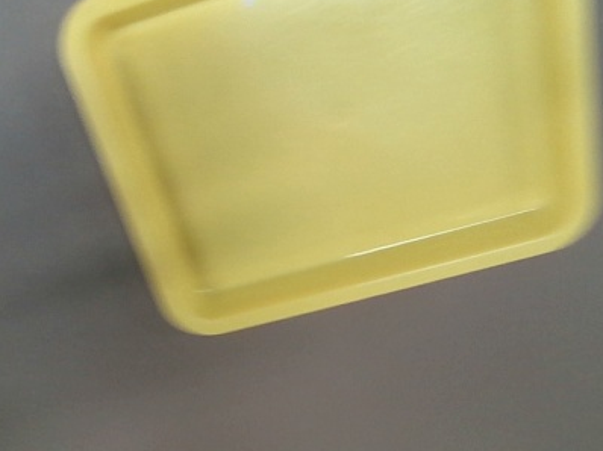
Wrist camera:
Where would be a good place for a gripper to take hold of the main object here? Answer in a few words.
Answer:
By its raised rim.
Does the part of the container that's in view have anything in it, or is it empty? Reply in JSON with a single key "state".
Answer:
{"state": "empty"}
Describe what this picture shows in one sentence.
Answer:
A slightly blurry view of an empty, shallow yellow tray with rounded corners against a plain grey surface, with its top cut off by the edge of the photo.
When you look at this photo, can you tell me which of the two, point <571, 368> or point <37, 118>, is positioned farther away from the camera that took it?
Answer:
Point <571, 368>
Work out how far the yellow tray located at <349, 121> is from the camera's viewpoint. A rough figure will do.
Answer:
17 inches
